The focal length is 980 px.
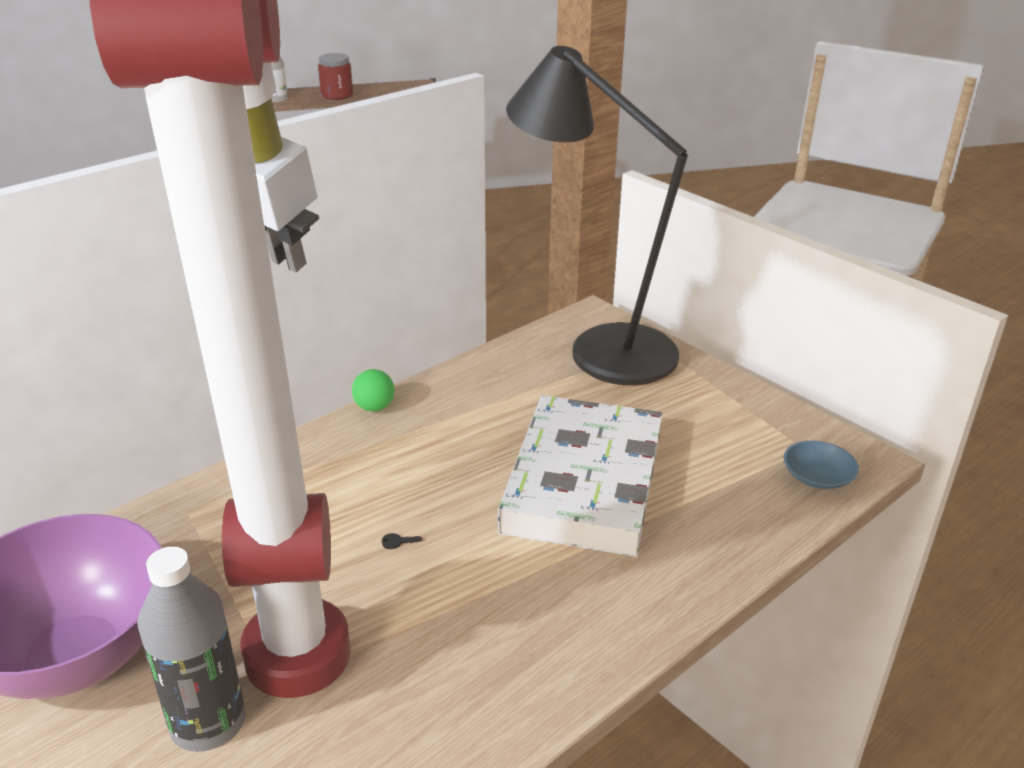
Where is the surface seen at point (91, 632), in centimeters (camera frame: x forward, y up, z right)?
(93.7, -23.7, -40.1)

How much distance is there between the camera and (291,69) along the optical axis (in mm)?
3515

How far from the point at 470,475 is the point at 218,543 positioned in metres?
0.289

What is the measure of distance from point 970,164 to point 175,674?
4.265 meters

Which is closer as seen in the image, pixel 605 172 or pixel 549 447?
pixel 549 447

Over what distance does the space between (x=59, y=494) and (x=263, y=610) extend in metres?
0.641

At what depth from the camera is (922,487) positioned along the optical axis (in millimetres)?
1260

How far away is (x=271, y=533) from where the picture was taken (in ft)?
2.592

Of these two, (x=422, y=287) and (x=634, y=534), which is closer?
(x=634, y=534)

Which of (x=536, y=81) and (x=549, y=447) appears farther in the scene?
(x=536, y=81)

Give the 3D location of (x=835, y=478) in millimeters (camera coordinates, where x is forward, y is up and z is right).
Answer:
(1140, -110, 375)

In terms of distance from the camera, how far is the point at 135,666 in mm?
909

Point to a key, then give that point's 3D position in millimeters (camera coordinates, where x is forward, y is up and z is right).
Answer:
(398, 540), at (1046, -167, -121)

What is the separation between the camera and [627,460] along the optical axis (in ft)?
3.651

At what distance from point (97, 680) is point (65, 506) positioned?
57.7 centimetres

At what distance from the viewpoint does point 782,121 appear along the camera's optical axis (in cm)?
410.3

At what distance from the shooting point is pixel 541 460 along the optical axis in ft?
3.647

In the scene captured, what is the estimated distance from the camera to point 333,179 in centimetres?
142.8
